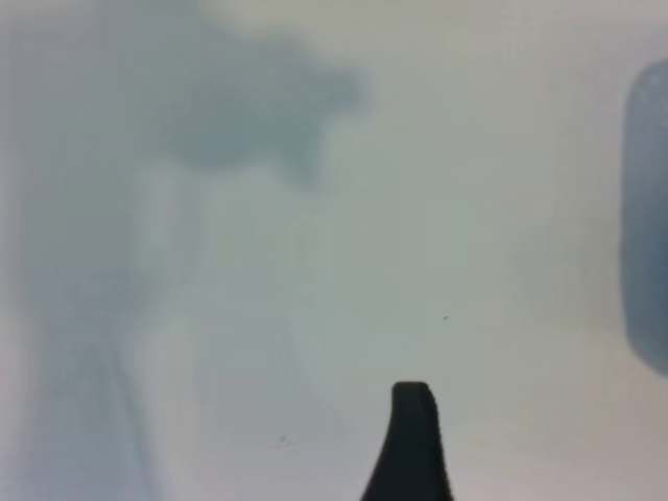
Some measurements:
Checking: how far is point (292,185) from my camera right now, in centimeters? Its depth is about 38.8 cm.
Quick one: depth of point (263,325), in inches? Its depth is about 15.1 in.
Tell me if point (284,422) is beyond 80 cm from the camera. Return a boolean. False
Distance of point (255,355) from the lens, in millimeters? Close to 383 mm.
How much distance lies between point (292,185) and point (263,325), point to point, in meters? The distance is about 0.102 m.
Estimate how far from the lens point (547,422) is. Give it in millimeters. I'd say 397 mm.
